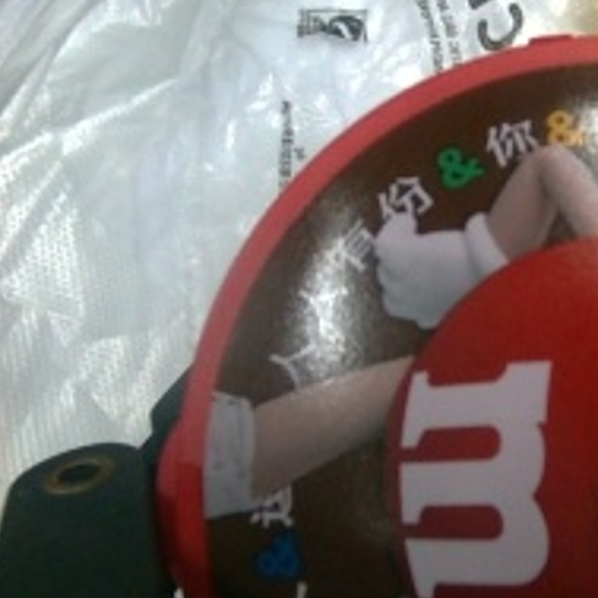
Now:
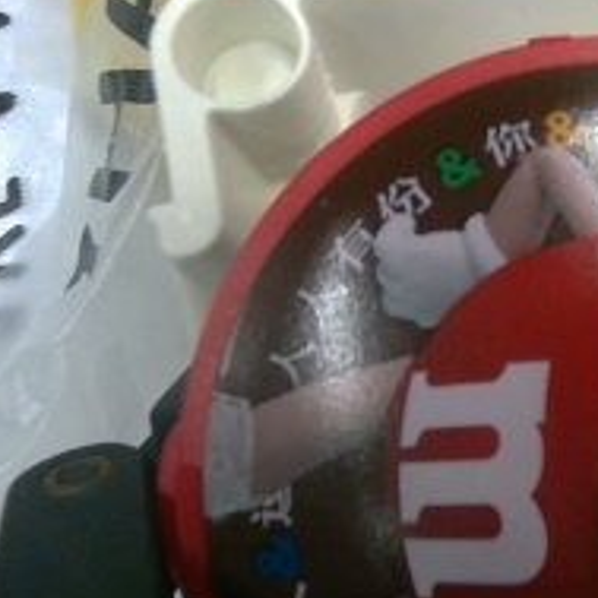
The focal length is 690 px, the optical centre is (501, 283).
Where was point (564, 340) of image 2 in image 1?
moved
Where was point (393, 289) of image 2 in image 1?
moved
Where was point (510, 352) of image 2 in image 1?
moved
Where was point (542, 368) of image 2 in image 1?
moved
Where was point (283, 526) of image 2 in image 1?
on the gripper
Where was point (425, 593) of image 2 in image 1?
moved
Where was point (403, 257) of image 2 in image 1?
moved
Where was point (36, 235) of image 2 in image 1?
hidden
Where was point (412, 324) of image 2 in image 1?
moved
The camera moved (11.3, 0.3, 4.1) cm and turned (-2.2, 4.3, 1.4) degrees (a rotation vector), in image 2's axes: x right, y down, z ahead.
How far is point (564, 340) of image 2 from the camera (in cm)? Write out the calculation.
Same point in image 1: it moved, so can't triangulate
Depth by eye ≈ 6.3 cm
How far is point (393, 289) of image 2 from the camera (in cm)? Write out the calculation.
Same point in image 1: it moved, so can't triangulate
Depth by eye ≈ 6.5 cm
